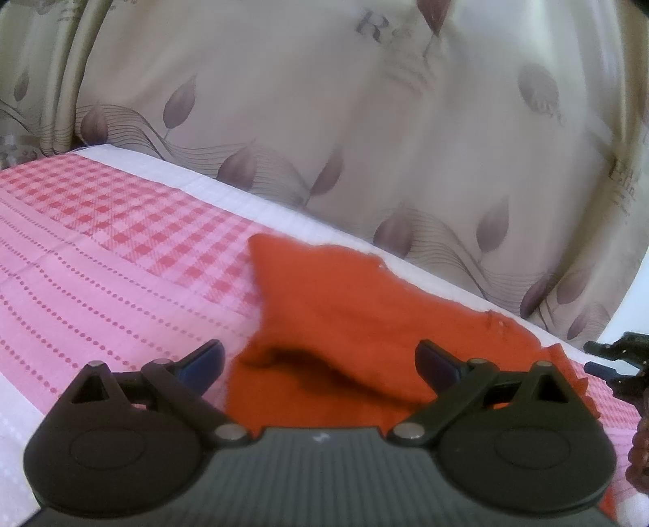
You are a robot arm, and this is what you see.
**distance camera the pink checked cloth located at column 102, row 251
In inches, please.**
7.5

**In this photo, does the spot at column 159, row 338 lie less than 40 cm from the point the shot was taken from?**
Yep.

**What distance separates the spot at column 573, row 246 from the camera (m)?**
0.374

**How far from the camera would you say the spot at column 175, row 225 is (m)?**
0.267

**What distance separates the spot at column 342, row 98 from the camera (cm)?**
35.0

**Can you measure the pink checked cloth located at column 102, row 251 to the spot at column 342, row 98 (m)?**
0.328

